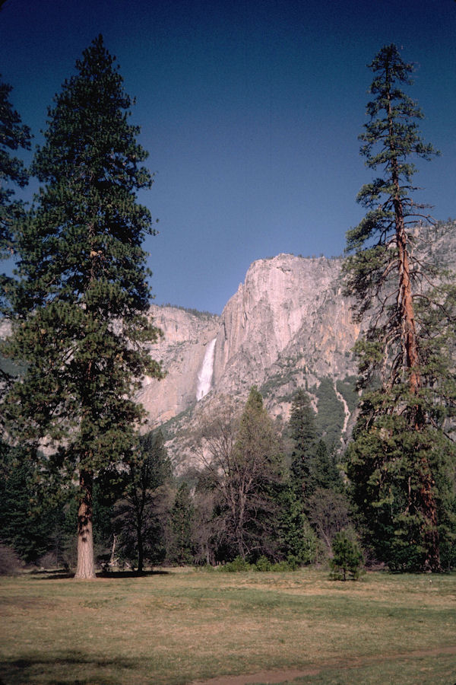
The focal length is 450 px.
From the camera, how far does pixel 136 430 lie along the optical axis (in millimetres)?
16391

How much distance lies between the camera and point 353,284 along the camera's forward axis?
18.9 metres

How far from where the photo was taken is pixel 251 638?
7.39 m

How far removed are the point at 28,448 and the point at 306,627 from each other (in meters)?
10.2

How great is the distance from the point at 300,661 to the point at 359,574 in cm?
927

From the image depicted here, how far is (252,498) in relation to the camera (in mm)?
25734

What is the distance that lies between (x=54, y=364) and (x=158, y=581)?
26.7 ft

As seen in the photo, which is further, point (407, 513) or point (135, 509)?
point (135, 509)

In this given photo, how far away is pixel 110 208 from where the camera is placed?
55.2 feet

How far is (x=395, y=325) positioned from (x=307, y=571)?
36.3 ft

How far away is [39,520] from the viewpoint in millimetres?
49750

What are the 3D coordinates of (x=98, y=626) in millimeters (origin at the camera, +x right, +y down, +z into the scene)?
(-2217, 4857, 7656)

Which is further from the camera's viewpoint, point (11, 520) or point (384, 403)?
point (11, 520)

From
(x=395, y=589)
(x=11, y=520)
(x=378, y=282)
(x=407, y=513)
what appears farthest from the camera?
(x=11, y=520)

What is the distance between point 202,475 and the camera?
26188 mm

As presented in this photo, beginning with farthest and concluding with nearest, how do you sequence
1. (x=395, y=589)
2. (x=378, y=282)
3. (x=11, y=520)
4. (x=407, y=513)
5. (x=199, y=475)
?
(x=11, y=520), (x=199, y=475), (x=378, y=282), (x=407, y=513), (x=395, y=589)

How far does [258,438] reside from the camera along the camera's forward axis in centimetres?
2595

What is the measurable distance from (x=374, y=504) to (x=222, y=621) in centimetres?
813

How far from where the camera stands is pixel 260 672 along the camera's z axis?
18.9 feet

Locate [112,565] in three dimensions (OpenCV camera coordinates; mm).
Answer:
(-12352, 23847, 48000)

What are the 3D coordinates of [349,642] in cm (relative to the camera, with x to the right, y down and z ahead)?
(196, 484, 722)

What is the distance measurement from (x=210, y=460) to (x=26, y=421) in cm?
1471

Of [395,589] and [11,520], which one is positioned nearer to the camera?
[395,589]
